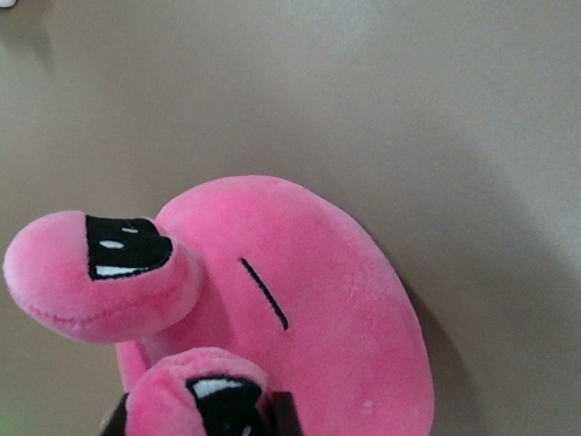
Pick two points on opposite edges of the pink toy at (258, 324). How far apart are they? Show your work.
Real span ~ 13.4 cm
Opposite edges: (124, 380), (393, 269)
Apparent span = sqrt((393 - 124)**2 + (380 - 269)**2) = 291 px
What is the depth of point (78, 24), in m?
0.453
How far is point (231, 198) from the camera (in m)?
0.204
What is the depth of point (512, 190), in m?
0.240
